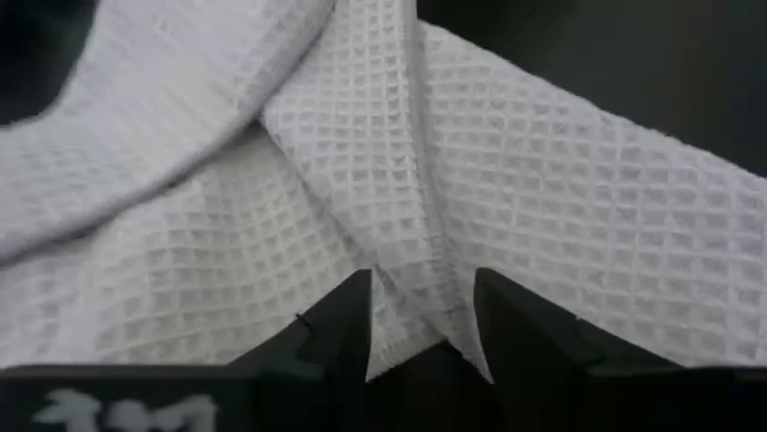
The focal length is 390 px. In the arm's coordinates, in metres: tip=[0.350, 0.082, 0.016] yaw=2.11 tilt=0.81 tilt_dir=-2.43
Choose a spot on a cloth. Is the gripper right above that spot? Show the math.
Cloth: pixel (283, 143)
Going straight down, the gripper lands at: (421, 282)
Error right in the image ≈ -0.053 m
Error up in the image ≈ 0.060 m
Image right, in the arm's axes = (cos(yaw), sin(yaw)) = (cos(2.11), sin(2.11)) = (-0.513, 0.858)
Image up, in the arm's axes = (-sin(yaw), cos(yaw)) = (-0.858, -0.513)
Move = error right × image right + error up × image up = -0.053 × (-0.513, 0.858) + 0.060 × (-0.858, -0.513) = (-0.024, -0.076) m
New position = tip + move = (0.350, 0.082) + (-0.024, -0.076) = (0.326, 0.006) m
Distance to move = √((-0.024)² + (-0.076)²) = 0.080 m
Lined up (within 0.02 m)? 0.080 ≥ 0.02, so no
